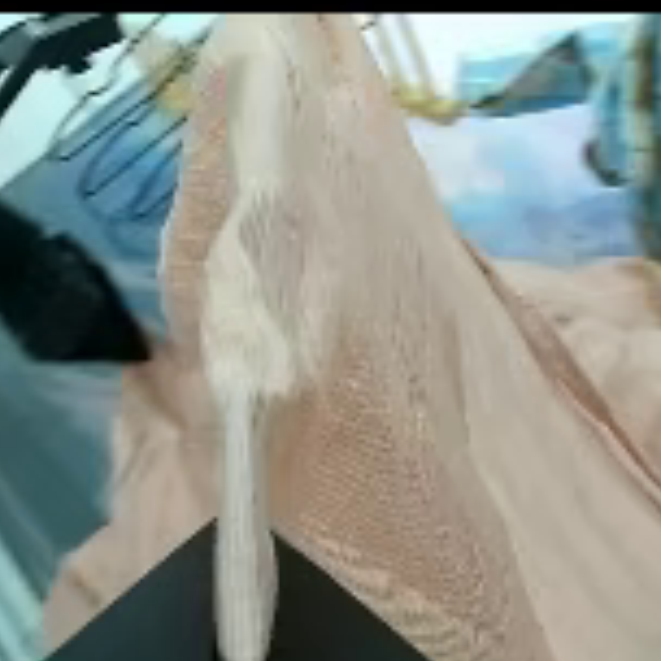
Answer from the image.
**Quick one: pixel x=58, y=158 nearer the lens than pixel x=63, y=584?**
no

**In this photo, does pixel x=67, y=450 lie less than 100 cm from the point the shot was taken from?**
yes

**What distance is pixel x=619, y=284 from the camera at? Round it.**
Approximately 61 cm.

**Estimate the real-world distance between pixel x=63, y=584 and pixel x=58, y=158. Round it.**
approx 59 cm

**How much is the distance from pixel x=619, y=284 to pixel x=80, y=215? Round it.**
Close to 55 cm.

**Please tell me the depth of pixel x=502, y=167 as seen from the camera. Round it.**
Estimated at 76 cm.

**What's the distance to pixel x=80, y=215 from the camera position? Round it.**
Close to 96 cm.

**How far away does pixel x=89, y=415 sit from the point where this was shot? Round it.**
It's roughly 75 cm from the lens.

